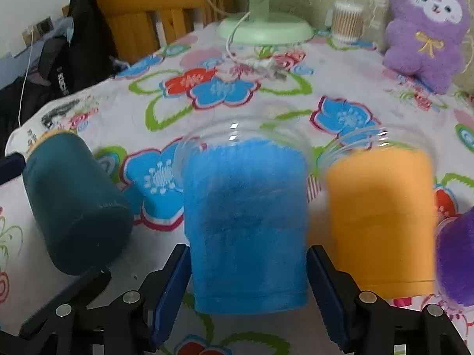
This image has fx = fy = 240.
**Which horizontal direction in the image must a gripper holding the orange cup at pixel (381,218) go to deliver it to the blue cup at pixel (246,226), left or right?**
Left.

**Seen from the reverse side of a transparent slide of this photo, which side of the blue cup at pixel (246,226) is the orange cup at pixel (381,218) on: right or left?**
Left.

